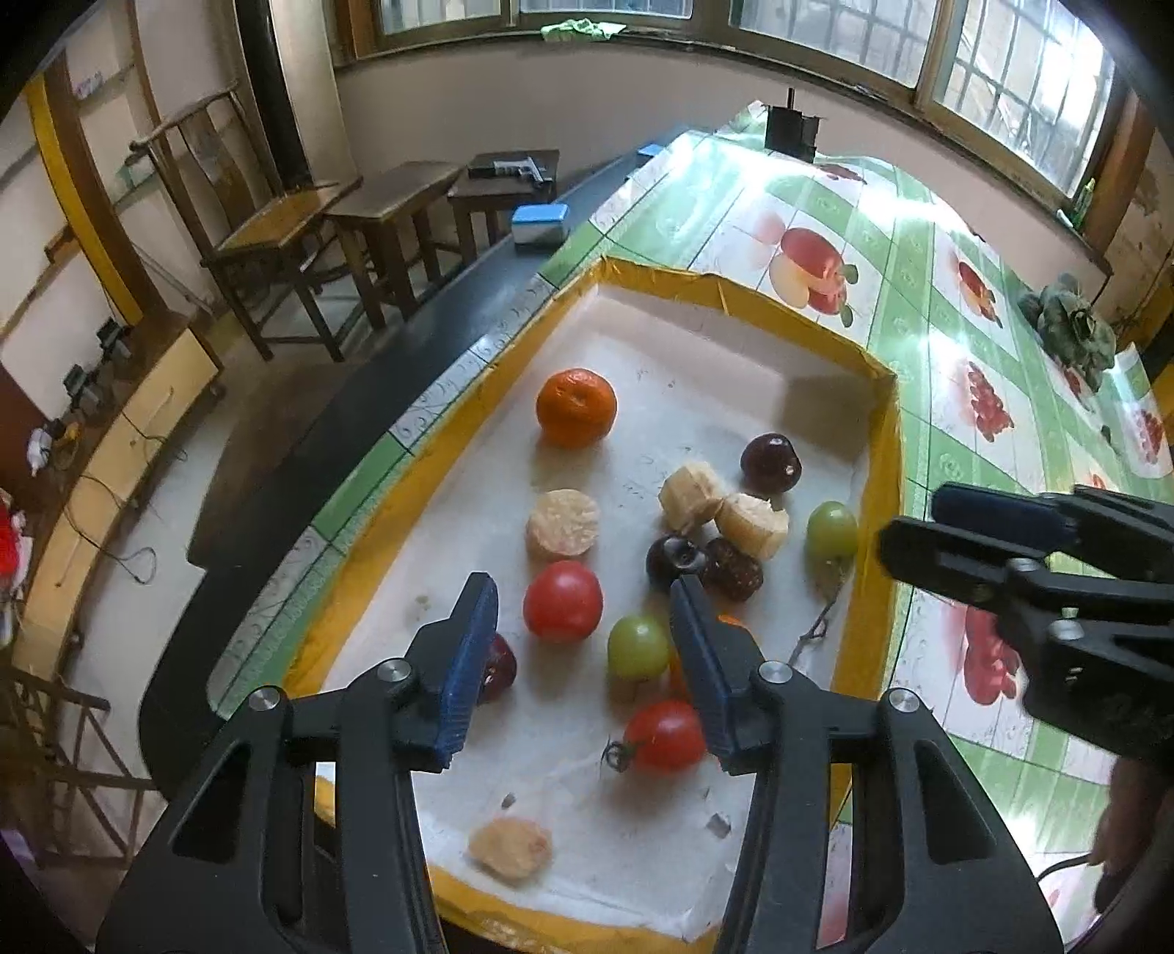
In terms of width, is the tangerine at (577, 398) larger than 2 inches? no
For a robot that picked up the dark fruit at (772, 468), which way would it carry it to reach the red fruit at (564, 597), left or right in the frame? left
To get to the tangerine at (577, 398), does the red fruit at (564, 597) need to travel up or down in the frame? up
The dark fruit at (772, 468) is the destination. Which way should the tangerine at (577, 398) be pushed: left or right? right
